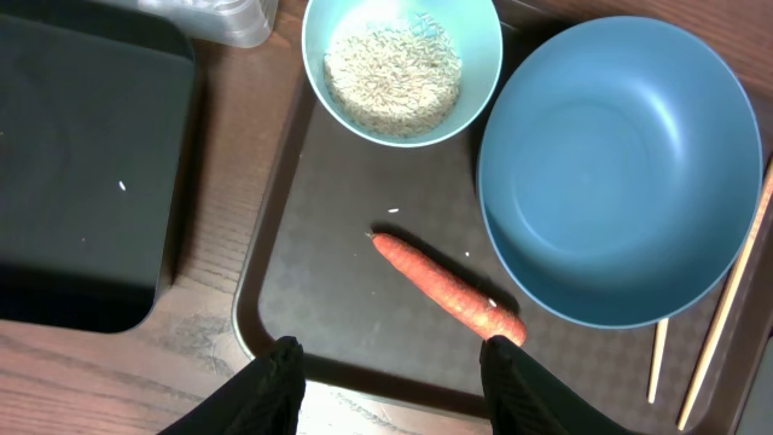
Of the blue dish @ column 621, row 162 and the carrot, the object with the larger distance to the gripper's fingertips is the blue dish.
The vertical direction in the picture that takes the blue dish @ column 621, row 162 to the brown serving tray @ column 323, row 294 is down.
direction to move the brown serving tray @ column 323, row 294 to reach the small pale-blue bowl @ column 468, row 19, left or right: right
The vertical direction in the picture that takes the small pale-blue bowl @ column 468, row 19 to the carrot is down.
